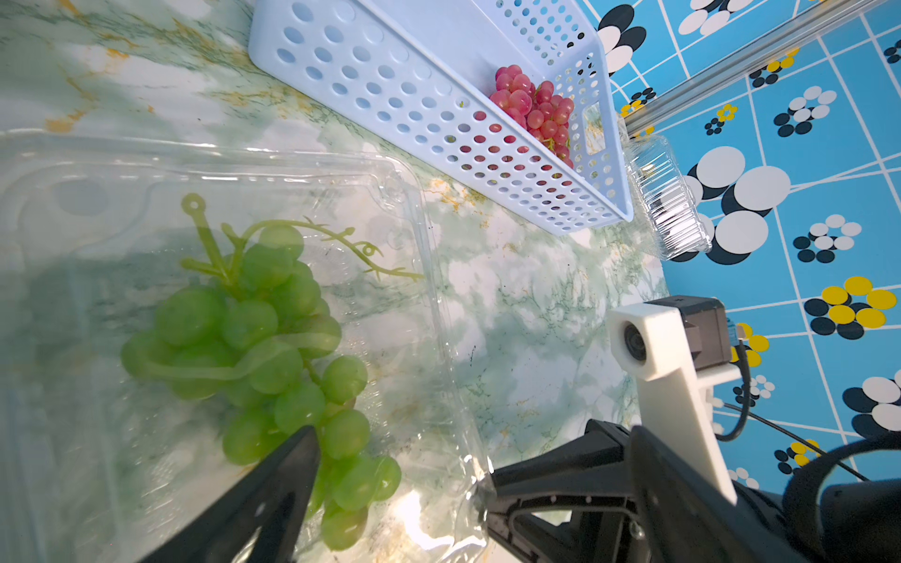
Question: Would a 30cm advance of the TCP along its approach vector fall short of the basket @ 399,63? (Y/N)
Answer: N

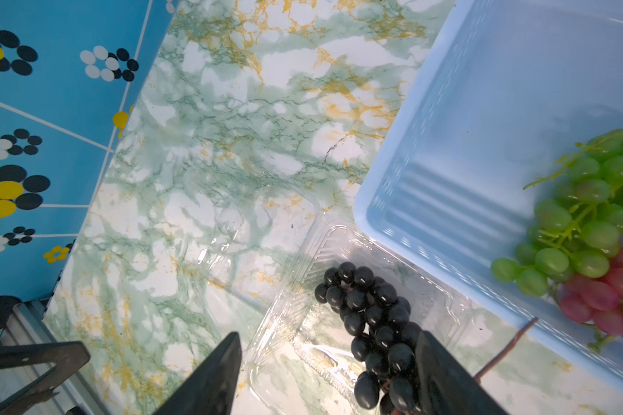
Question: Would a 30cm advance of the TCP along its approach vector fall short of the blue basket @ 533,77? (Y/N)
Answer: N

